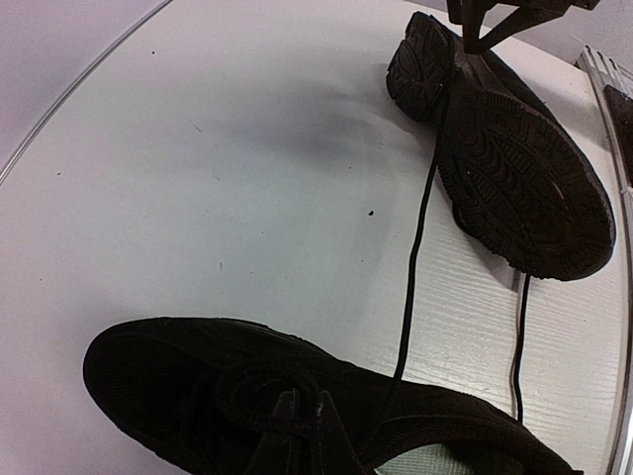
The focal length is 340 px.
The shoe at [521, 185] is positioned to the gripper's right.
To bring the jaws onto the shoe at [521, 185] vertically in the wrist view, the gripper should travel 0.031m up.
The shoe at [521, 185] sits 0.196m from the camera.
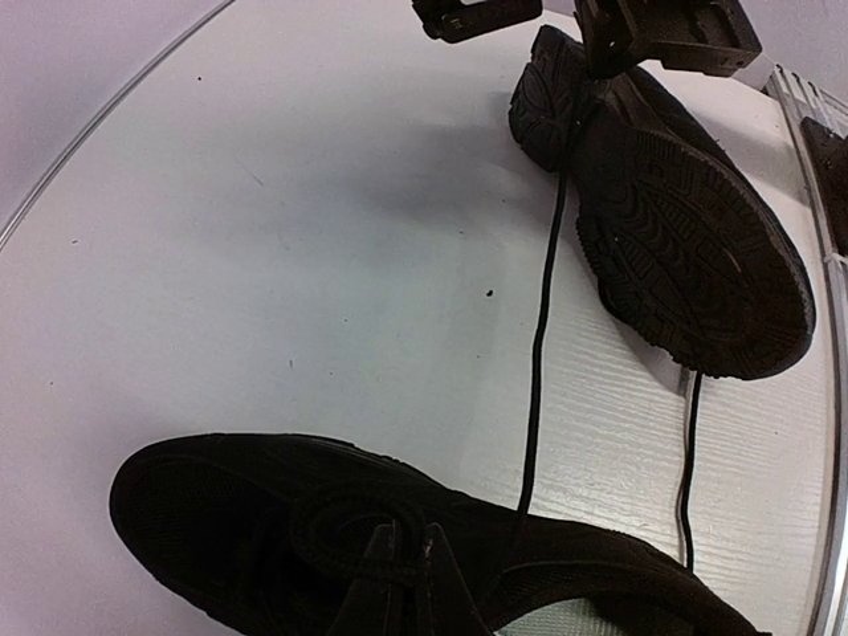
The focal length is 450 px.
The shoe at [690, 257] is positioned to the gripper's right.
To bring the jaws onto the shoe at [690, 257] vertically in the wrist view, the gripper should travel 0.026m up.
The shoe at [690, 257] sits 0.198m from the camera.
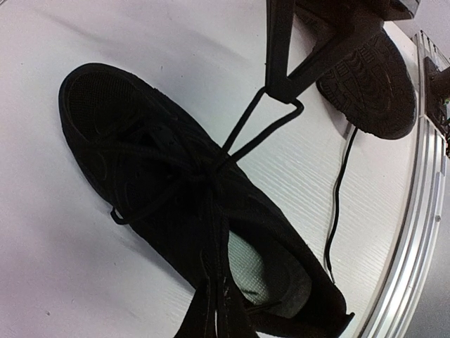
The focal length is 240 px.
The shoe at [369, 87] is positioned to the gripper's right.
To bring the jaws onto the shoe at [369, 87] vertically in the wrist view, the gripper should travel 0.070m up.
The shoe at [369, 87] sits 0.216m from the camera.
